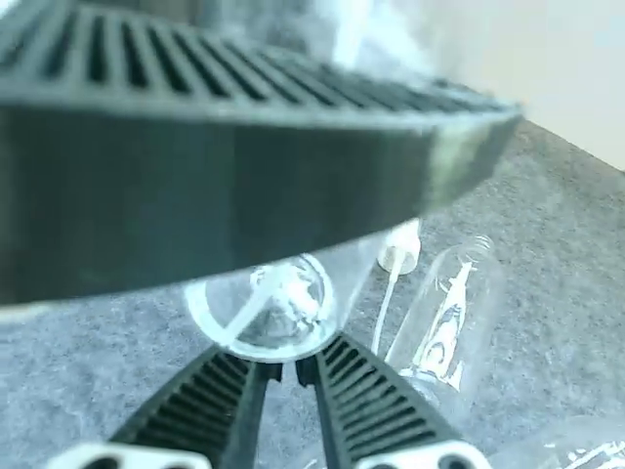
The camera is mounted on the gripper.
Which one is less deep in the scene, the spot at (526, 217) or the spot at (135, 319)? the spot at (135, 319)
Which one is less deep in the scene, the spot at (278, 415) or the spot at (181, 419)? the spot at (181, 419)
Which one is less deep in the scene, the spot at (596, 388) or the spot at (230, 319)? the spot at (230, 319)
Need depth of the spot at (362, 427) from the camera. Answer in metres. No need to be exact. 0.08 m
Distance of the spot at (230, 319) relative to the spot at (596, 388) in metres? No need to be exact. 0.23 m
